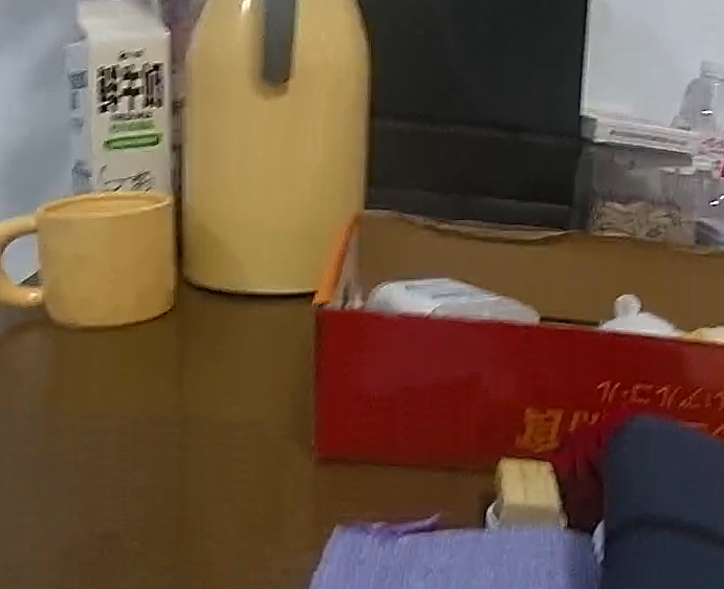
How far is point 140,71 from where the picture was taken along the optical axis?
2.037ft

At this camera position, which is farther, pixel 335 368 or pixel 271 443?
pixel 271 443

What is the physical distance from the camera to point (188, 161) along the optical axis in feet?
1.885

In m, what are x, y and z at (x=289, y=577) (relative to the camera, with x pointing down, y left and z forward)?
(0.096, 0.025, 0.254)

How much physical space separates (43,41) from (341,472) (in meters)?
0.661

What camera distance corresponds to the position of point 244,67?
1.722 ft

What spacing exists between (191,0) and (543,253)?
371 mm

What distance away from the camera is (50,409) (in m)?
0.376

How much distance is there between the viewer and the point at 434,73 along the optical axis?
67.4 cm

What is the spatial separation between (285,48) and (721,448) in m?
0.376

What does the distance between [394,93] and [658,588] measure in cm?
55.9

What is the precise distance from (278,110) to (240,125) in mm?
29

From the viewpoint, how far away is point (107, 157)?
24.61 inches

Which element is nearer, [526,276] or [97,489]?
[97,489]

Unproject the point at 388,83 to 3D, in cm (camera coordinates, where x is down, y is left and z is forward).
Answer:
(-18.9, -2.3, 68.0)

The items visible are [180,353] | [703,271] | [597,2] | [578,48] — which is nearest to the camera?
[180,353]

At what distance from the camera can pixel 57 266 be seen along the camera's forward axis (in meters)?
0.488

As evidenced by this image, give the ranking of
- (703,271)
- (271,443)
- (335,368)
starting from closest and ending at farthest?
(335,368)
(271,443)
(703,271)

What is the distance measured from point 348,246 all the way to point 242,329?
102mm

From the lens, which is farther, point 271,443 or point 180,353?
point 180,353

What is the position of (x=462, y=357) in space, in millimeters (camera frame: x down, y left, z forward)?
(25, -40, 311)

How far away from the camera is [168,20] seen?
0.647 metres

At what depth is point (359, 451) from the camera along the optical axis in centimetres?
32.9
